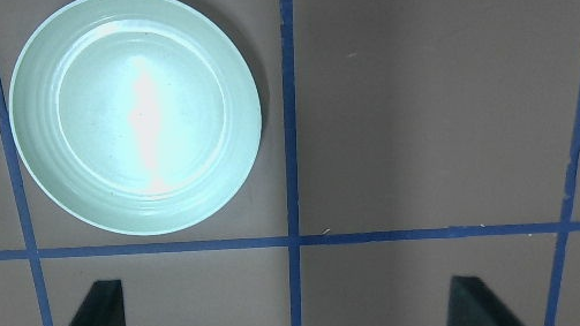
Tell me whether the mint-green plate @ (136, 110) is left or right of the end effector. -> left
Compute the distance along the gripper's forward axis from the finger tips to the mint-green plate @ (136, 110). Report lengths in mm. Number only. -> 287
